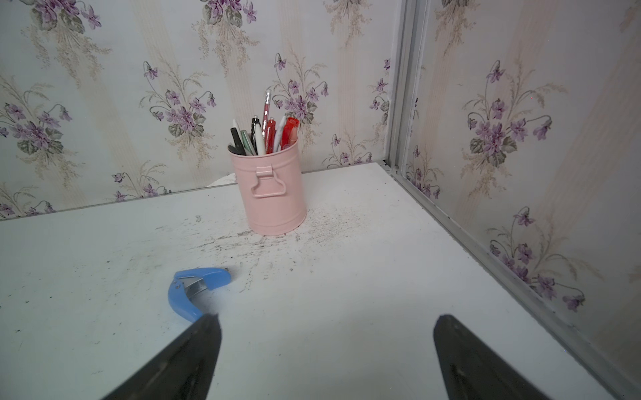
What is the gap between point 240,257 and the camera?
298mm

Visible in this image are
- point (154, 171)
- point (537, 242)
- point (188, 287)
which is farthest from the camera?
point (154, 171)

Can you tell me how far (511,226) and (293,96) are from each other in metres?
0.42

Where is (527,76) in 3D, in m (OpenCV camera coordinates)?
(0.250, -0.138, 0.269)

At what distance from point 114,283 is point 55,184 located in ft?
1.03

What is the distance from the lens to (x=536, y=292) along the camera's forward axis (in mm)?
288

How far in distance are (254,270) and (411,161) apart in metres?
0.41

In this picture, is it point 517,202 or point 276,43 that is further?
point 276,43

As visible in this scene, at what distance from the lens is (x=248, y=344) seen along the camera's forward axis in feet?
0.69

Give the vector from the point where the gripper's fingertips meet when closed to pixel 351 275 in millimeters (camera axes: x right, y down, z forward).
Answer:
(37, 35, 173)

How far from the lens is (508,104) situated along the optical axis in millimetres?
294

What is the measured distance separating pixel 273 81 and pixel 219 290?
0.36 metres

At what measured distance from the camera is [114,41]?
359 millimetres

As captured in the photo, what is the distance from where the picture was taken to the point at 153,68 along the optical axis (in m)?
0.38

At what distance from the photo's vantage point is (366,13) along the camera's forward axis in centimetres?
41.9

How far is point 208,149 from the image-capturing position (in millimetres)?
463

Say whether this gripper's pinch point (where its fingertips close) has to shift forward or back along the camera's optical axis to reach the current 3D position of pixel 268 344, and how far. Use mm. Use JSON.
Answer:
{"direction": "forward", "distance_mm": 113}

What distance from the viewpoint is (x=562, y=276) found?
258 millimetres

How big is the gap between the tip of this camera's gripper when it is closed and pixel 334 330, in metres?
0.14

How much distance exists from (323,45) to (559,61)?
0.34 m

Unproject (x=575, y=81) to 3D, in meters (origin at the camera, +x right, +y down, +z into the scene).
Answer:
(0.260, -0.111, 0.227)

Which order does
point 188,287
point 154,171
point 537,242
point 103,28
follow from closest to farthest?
point 188,287 → point 537,242 → point 103,28 → point 154,171

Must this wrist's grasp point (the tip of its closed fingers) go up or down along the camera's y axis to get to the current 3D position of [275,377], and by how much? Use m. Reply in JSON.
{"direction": "down", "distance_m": 0.089}

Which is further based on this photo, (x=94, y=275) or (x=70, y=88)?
(x=70, y=88)

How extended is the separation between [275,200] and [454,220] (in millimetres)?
320

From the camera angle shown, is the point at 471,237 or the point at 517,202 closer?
the point at 517,202

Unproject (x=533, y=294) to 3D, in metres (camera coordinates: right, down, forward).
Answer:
(0.268, 0.112, 0.281)
